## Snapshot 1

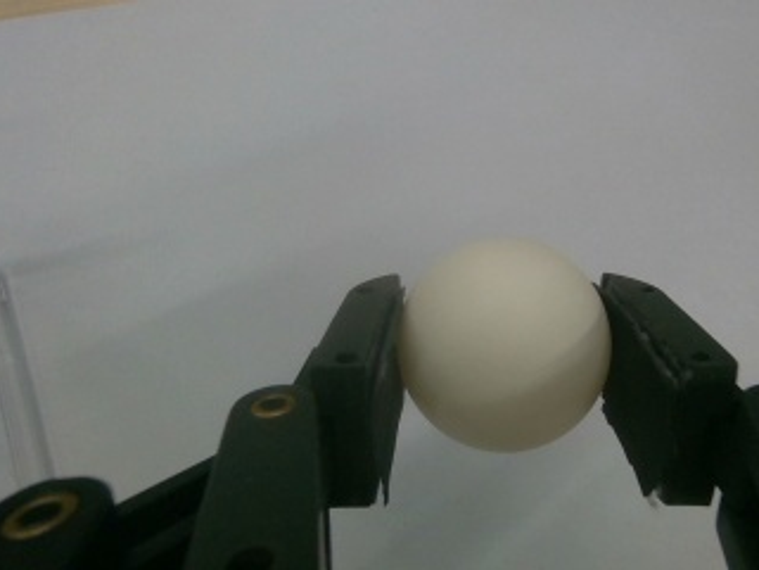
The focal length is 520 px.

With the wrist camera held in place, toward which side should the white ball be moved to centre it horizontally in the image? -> Left
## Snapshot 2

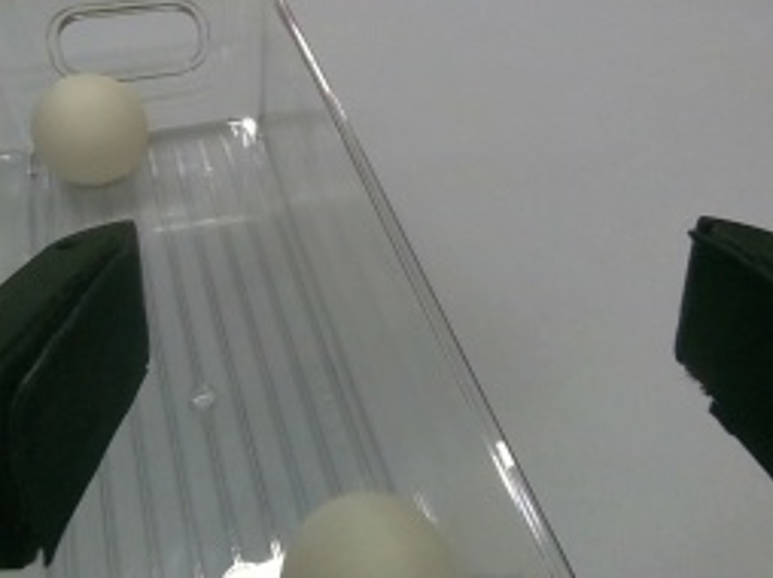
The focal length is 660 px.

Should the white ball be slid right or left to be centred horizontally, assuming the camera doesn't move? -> Right
